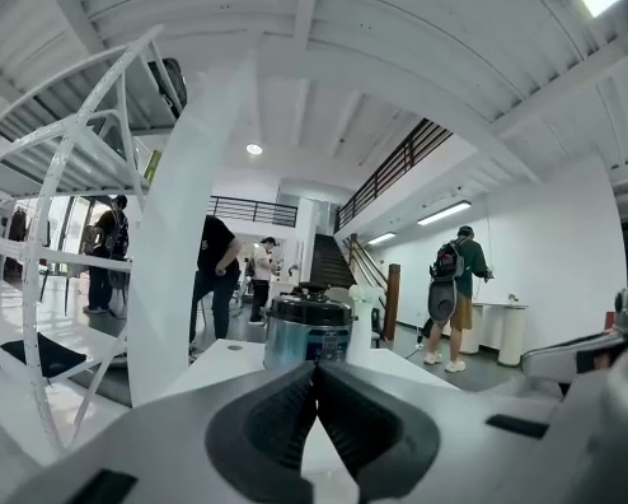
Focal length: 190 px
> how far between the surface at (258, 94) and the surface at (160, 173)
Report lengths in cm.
541.8 centimetres.
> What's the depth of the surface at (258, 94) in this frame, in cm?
439.4 centimetres.
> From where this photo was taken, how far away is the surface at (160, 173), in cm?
73.4 centimetres.
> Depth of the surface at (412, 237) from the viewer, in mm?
4375 millimetres.
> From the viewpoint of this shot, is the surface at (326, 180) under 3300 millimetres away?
No.
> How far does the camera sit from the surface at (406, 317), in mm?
4109 millimetres.
